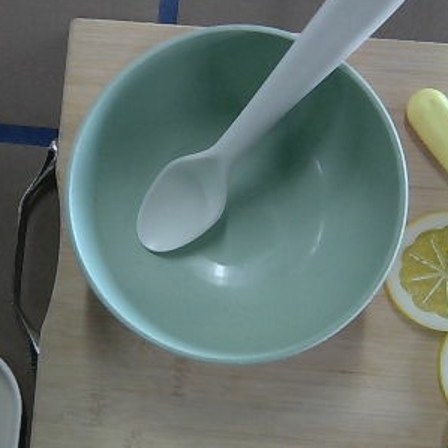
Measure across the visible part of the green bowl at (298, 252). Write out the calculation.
Physical size ≈ 13.6 cm
Edges: (89, 112), (383, 279)
Apparent size = sqrt((383 - 89)^2 + (279 - 112)^2) = 338 px
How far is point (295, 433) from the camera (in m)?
0.34
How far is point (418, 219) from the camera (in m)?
0.35
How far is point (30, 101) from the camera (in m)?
0.37
